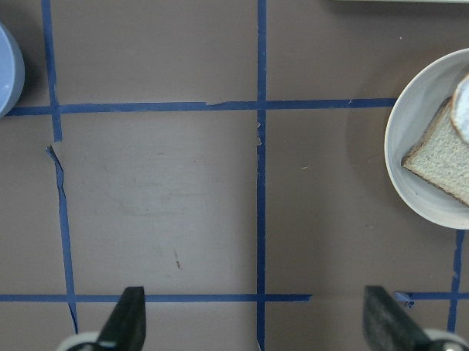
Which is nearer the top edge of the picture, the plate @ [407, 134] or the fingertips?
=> The plate @ [407, 134] is closer to the top edge than the fingertips.
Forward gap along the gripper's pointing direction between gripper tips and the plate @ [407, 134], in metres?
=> 0.260 m.
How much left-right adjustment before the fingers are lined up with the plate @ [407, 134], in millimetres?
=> Just about 196 mm to the right.
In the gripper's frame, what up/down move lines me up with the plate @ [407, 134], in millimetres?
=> The gripper should go 66 mm up.
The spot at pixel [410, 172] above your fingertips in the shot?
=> Yes.
